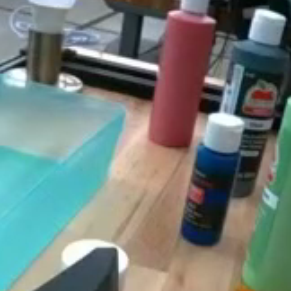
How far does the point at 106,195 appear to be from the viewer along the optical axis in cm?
51.8

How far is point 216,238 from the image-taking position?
1.525 ft

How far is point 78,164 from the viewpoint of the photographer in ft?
1.423

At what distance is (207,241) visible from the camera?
1.518ft

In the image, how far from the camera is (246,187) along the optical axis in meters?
0.542

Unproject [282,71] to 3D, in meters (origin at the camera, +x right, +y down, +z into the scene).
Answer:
(0.119, -0.063, 0.500)

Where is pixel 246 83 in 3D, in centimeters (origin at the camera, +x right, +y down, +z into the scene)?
(8.8, -5.2, 50.1)

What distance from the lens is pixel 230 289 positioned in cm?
41.3

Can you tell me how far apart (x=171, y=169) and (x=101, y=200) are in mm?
104

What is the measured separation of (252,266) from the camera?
0.405m

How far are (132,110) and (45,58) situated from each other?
21.9cm

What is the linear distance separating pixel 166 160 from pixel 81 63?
283 millimetres

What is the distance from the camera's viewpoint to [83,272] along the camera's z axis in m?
0.093

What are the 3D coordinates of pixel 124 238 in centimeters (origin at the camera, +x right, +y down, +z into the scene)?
(-1.6, 7.3, 45.6)

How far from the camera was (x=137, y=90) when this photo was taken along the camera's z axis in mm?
798
